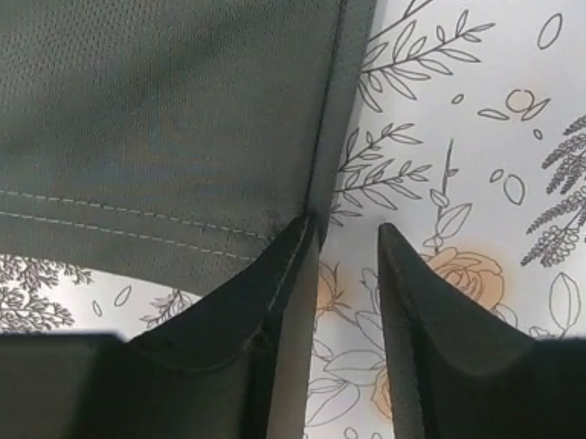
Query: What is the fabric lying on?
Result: The fabric is lying on a white surface printed with flowers and leaves.
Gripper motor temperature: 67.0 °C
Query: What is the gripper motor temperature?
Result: 67.0 °C
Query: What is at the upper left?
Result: It is a piece of dark greyish-green fabric with stitched seams.
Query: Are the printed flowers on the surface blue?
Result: No, the printed flowers are tinted orange, not blue.
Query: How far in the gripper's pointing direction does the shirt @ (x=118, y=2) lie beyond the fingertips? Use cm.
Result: 2.1 cm
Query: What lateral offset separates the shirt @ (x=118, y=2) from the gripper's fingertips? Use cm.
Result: left by 4.6 cm
